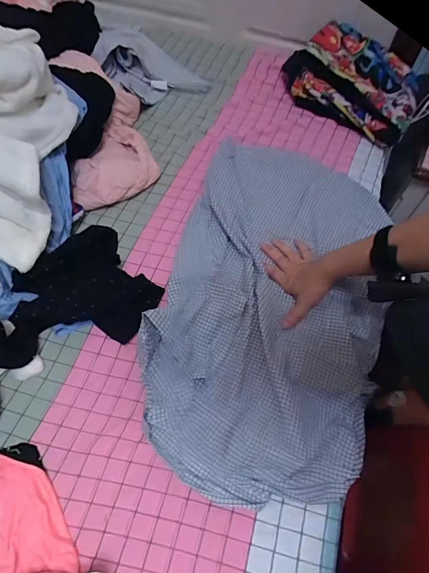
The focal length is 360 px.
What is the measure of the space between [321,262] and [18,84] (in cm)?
55.9

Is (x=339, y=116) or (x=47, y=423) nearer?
(x=47, y=423)

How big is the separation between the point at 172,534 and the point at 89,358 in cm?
29.0

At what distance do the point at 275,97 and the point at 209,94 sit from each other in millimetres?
169

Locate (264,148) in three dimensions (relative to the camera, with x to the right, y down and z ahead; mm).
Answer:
(114, -317, 842)

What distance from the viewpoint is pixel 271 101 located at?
3.007 ft

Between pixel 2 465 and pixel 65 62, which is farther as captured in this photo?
pixel 65 62

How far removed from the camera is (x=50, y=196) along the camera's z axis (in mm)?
650

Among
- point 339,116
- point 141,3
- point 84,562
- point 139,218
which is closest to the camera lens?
point 84,562

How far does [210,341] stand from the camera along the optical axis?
0.596 meters

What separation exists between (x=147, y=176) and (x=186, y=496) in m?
0.596

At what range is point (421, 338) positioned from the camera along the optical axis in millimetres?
636

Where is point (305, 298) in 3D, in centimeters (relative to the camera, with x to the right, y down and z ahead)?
(15.6, 2.0, 63.1)

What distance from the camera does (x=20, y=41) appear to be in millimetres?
602

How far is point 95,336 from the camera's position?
0.633 m

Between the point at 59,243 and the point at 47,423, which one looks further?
the point at 59,243

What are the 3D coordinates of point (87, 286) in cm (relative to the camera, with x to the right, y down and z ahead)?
(-20.6, 0.0, 58.7)

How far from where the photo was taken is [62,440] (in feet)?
1.786

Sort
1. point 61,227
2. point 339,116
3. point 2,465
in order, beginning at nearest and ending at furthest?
point 2,465, point 61,227, point 339,116

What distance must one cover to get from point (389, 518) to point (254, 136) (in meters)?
0.855

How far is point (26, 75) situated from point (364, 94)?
2.294 feet

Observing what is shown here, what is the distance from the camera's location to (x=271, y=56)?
1.049 metres

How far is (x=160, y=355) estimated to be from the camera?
556 millimetres
